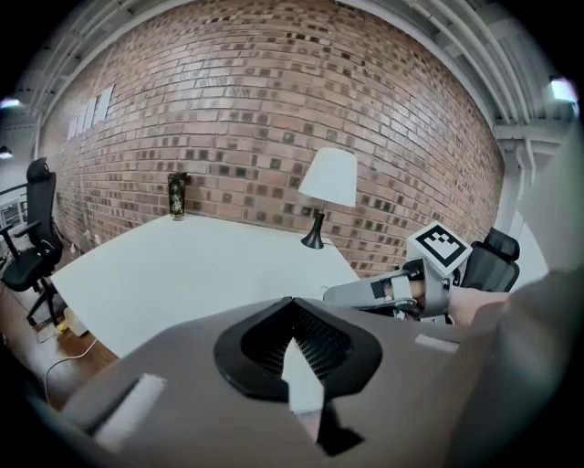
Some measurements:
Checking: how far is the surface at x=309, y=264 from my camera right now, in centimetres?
43.0 centimetres.
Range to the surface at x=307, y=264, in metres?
0.428 metres.
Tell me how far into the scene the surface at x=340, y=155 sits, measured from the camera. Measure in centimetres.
39.3 centimetres.
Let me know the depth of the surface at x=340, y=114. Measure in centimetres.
50.0 centimetres.
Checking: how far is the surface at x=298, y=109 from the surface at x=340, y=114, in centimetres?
19.4 centimetres.
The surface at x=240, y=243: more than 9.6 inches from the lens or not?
Yes.
